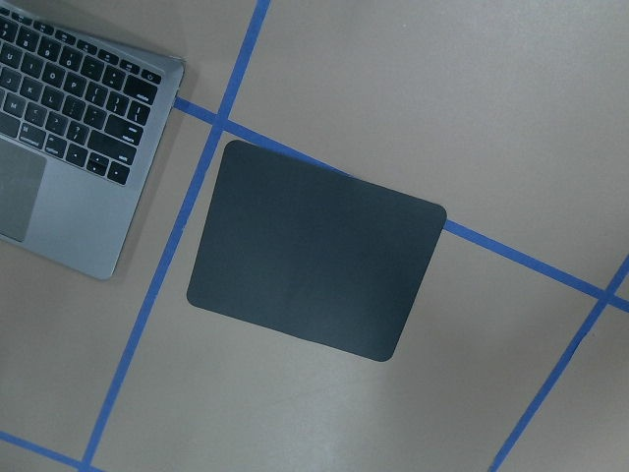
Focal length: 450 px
**Question:** What's the depth of the laptop @ <59, 118> in this frame?
**Answer:** 39.2cm

**Question:** distance from camera to the spot at <570, 199>?
**Answer:** 40.8cm

**Question:** How far does the spot at <179, 203> lie from the point of view of this shot?
**Answer:** 41.7cm

**Question:** How far back from the lens is the spot at <513, 318>?
**Answer:** 43.7cm

**Question:** How far does the spot at <522, 212> lie from the point of view of this shot?
**Answer:** 41.2cm

**Question:** I need the actual distance from the laptop @ <59, 118> to the spot at <399, 84>, not the on-screen one.
**Answer:** 29.5cm

**Question:** Given 60cm, is the spot at <315, 144> nearer the camera than that?
**Answer:** yes

**Question:** Find the distance between the spot at <399, 84> and the camera.
**Answer:** 38.8cm

